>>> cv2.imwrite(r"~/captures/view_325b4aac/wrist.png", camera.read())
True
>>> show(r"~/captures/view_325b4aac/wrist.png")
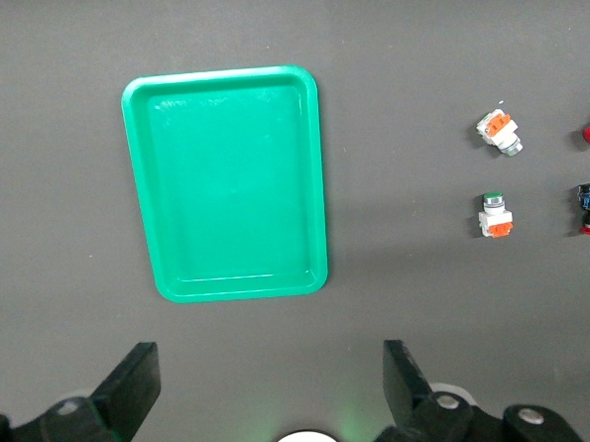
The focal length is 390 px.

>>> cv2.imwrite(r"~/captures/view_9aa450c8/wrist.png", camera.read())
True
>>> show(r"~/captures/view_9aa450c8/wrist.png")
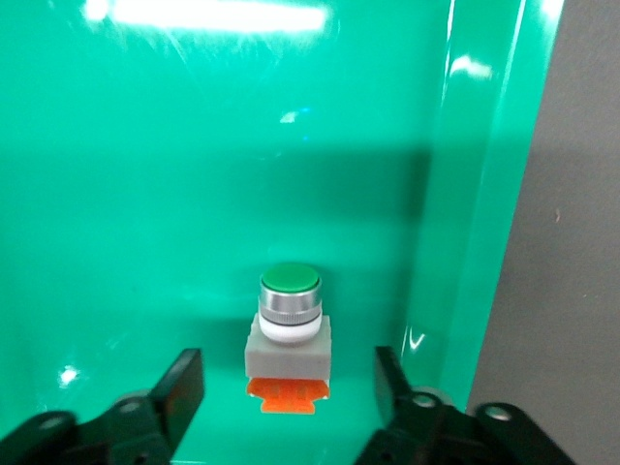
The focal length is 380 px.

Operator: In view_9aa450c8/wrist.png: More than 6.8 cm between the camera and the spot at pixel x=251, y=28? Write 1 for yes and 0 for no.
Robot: 1
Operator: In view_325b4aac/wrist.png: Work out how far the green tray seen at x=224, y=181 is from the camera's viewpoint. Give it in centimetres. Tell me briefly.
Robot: Close to 57.2 cm.
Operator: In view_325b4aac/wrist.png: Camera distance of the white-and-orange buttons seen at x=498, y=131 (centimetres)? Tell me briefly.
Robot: About 52.7 cm.
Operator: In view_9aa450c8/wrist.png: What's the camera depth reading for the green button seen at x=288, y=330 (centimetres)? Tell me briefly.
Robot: Around 15.5 cm.
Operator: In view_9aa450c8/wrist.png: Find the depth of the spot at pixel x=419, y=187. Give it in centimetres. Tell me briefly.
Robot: 15.9 cm from the camera.
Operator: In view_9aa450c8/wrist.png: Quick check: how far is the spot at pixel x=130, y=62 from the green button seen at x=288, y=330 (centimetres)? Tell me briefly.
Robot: Roughly 12.2 cm in a straight line.
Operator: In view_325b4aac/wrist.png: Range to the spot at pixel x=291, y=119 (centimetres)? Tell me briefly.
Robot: Estimated at 54.8 cm.
